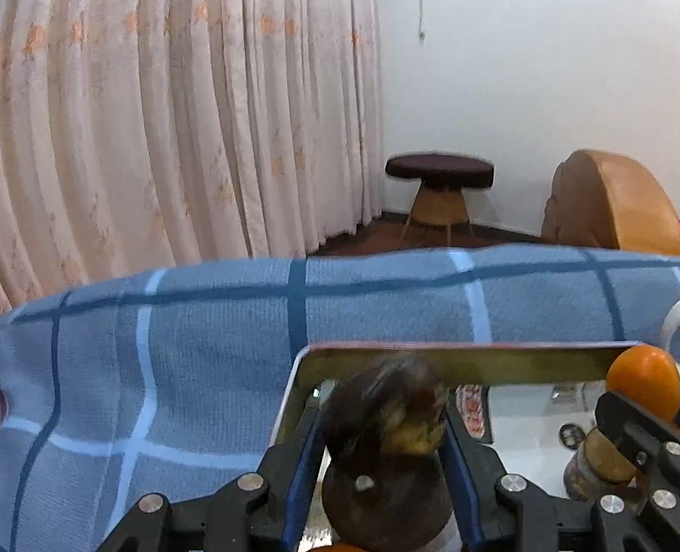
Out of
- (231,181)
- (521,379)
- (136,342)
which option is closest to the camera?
(521,379)

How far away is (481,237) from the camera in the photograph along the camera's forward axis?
220.0 centimetres

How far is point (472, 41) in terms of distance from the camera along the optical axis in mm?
1726

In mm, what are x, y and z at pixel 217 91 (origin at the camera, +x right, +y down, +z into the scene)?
(-474, -711, 1105)

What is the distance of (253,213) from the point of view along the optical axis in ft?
4.584

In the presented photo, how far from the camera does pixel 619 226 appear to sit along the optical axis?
2.431 ft

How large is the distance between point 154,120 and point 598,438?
1.271 m

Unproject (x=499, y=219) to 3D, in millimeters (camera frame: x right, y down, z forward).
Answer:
(1114, -437, 2241)

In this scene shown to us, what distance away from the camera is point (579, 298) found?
7.14 inches

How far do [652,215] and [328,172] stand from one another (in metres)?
1.619

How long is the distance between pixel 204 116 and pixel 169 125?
0.442 feet

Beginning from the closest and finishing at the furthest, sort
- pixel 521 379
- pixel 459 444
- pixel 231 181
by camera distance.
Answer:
pixel 459 444 < pixel 521 379 < pixel 231 181

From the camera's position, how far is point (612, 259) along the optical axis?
199 millimetres

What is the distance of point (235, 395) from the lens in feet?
0.604

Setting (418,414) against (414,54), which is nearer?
(418,414)

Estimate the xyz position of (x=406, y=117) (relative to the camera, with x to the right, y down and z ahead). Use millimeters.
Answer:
(430, -1136, 2208)

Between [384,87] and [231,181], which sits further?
[384,87]

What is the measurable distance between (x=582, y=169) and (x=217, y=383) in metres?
1.410

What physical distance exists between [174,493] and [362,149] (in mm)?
2210

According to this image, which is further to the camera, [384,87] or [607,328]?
[384,87]

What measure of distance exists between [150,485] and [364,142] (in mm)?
2227

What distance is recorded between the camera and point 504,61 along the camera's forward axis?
1696mm

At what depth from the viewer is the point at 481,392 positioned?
168 millimetres
